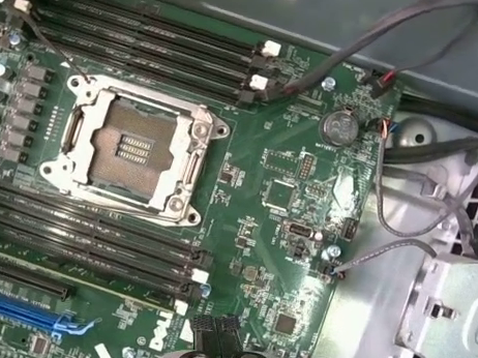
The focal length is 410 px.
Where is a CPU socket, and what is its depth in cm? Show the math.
Pixel: (129, 158)
Edge pixels: (65, 130), (200, 170)
Size in pixels = √((200 - 65)² + (170 - 130)²) = 141 px
Physical size ≈ 8.5 cm
Depth = focal length · physical size / size in pixels = 410 · 8.5 / 141 = 24.7 cm
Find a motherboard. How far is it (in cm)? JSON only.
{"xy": [88, 180], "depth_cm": 24.7}
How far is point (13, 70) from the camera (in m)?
0.250
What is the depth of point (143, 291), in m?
0.239
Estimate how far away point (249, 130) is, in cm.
24.7
